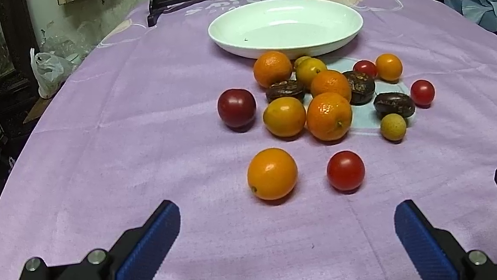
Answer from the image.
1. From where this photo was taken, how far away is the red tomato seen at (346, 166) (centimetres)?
18.8cm
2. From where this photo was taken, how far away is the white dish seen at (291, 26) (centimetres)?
45.2cm
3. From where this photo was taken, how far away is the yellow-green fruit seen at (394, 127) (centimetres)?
22.7cm
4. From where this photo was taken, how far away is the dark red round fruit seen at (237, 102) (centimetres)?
24.6cm
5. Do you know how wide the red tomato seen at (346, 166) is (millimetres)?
29mm
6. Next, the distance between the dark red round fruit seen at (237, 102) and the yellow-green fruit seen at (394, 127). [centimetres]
14.8cm
